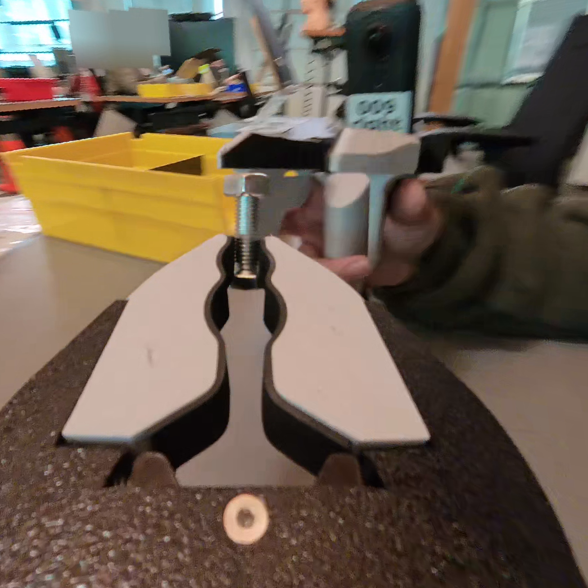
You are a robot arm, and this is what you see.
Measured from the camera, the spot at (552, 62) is 120.9 centimetres away.
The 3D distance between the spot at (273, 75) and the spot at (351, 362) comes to 122.3 centimetres.
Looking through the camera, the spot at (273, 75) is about 108.2 centimetres away.
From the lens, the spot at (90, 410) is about 6.4 centimetres away.
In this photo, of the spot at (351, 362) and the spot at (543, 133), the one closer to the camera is the spot at (351, 362).
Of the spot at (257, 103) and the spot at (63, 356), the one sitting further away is the spot at (257, 103).
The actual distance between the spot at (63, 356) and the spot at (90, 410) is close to 1.7 centimetres.
